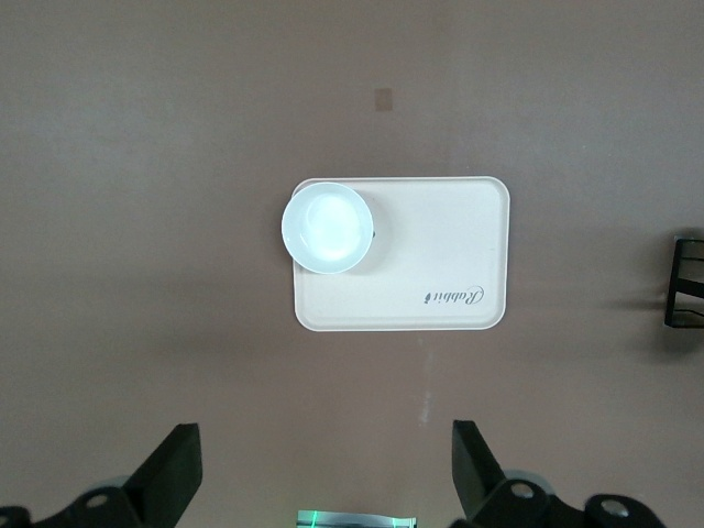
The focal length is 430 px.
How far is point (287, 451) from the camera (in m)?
0.664
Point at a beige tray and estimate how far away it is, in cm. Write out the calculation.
Pixel: (440, 253)
Endpoints: (400, 178), (402, 329)
Apparent size = sqrt((402 - 400)**2 + (329 - 178)**2) = 151 px
Real size ~ 21.8 cm
Distance from the camera = focal length * real size / apparent size = 430 * 21.8 / 151 = 62.1 cm
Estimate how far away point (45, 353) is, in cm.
63.9
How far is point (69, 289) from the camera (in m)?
0.624
